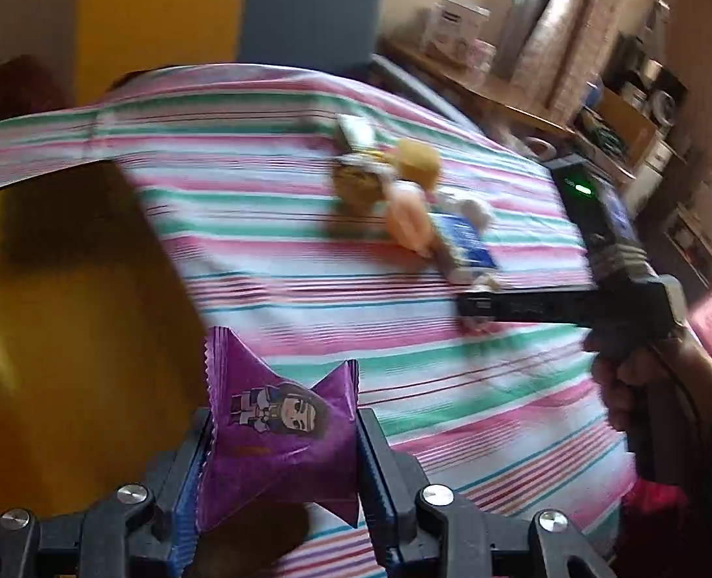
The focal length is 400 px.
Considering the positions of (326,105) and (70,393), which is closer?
(70,393)

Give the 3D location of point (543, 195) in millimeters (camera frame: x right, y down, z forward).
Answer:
(328, -162, 629)

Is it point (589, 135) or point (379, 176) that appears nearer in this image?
point (379, 176)

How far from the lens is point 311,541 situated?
0.170m

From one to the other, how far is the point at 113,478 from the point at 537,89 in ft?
6.003

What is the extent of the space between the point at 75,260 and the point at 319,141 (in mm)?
314

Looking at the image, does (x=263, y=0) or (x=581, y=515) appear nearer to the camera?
(x=581, y=515)

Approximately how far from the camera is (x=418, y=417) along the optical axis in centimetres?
24.8

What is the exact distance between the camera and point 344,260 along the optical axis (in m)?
0.332

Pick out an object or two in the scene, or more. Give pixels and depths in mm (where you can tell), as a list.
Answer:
- purple snack packet (283,434): 100 mm
- open yellow-lined box (64,352): 189 mm
- desk (488,85)

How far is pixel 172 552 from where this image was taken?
0.185 ft

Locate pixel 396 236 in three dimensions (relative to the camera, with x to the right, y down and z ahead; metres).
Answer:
(0.035, -0.046, 0.348)

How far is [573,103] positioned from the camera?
1462 millimetres

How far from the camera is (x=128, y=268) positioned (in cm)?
24.4

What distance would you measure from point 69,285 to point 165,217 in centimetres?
9.8

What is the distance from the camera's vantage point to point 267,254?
1.001 ft

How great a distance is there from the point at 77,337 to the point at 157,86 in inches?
14.99

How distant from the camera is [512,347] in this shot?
32.9cm
